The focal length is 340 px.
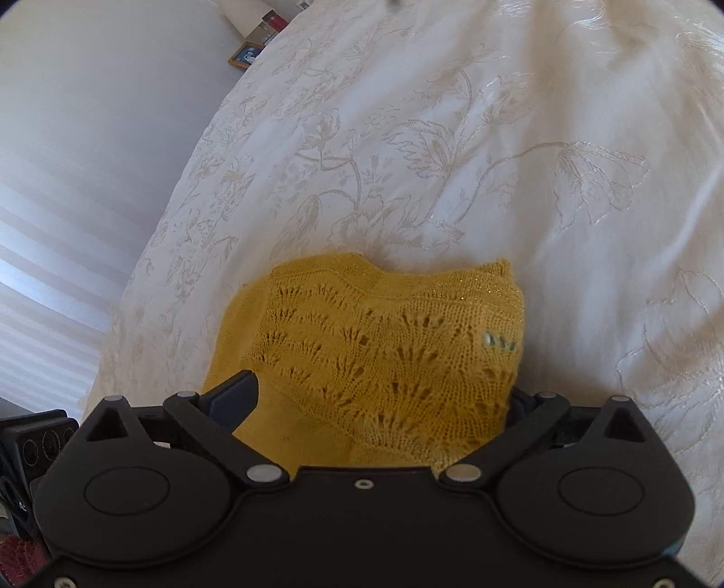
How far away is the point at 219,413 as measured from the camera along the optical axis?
0.325 ft

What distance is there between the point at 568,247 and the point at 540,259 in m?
0.013

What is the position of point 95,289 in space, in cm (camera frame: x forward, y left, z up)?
(103.3, 109.6, 3.0)

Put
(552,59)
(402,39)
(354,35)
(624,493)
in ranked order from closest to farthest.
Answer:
(624,493) < (552,59) < (402,39) < (354,35)

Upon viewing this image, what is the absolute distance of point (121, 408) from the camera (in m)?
0.071

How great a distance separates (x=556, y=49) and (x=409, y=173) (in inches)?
5.28

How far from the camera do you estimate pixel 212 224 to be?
398 mm

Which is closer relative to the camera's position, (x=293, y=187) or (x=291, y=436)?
(x=291, y=436)

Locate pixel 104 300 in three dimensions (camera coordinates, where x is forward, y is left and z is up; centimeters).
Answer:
(106.8, 107.4, -1.5)

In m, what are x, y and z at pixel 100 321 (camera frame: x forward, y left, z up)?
(1.060, 1.093, -0.101)

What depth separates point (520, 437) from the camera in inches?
2.65

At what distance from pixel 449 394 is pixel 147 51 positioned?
1.812 m

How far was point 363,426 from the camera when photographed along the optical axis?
0.123 meters

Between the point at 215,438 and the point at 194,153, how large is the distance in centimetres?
78.2

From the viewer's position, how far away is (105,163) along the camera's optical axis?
0.988 meters

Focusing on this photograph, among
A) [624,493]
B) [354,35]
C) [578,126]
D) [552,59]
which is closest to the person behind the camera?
[624,493]

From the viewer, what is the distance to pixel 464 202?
0.509ft

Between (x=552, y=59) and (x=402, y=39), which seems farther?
(x=402, y=39)

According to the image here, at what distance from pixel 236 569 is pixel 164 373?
15.31 inches

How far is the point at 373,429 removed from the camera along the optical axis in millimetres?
120

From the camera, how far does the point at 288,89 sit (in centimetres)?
43.5

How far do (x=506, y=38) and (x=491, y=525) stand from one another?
0.286 m

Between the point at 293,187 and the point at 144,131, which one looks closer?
the point at 293,187
